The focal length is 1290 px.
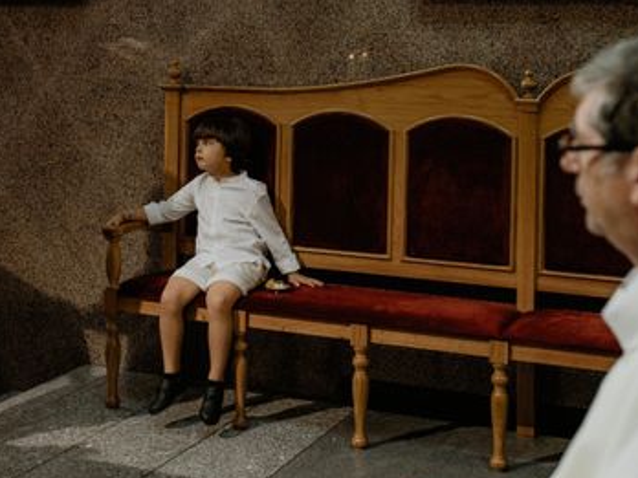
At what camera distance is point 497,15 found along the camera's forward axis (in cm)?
493

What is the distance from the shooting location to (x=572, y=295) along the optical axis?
15.9 ft

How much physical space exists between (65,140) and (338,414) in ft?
5.79

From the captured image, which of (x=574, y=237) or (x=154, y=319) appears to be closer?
(x=574, y=237)

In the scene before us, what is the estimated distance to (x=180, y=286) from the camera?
487cm

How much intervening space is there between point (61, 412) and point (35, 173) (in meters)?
1.27

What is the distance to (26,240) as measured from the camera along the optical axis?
5.85 meters

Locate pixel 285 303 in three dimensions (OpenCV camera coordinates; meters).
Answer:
(-0.12, 0.23, 4.71)

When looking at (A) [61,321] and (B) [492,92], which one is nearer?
(B) [492,92]

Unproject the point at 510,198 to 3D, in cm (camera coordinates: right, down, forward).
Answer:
(70, -15, 477)

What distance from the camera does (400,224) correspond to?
493cm

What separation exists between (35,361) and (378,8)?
90.4 inches

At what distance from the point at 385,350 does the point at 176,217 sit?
996mm

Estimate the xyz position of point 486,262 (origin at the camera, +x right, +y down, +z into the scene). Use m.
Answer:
(0.62, 0.09, 4.83)

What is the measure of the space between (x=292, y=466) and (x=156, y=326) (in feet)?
4.43

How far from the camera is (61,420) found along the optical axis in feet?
16.2

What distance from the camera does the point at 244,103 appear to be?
517 centimetres

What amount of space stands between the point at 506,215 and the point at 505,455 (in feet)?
2.85

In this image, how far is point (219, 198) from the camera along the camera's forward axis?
5.04 meters

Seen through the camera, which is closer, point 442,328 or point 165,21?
point 442,328

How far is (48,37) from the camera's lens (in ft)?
18.7
